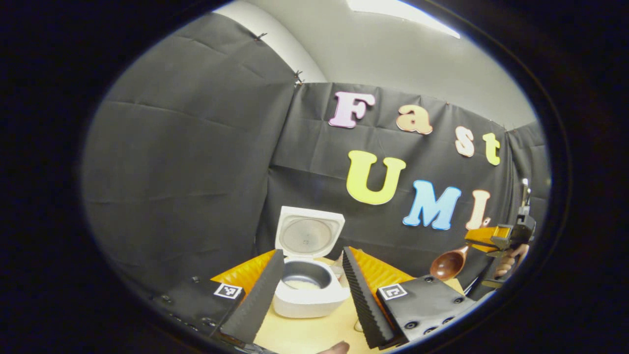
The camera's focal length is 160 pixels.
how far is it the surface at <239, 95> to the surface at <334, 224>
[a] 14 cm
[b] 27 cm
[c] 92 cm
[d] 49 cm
c
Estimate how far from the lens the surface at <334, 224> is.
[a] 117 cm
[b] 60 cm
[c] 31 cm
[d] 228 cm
b
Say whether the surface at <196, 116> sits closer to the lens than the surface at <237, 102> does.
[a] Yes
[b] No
a
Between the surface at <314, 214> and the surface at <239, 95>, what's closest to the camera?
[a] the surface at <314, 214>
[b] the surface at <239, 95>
a
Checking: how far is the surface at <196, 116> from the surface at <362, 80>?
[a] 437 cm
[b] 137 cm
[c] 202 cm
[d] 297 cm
d
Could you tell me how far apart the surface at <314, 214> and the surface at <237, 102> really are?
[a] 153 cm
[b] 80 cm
b
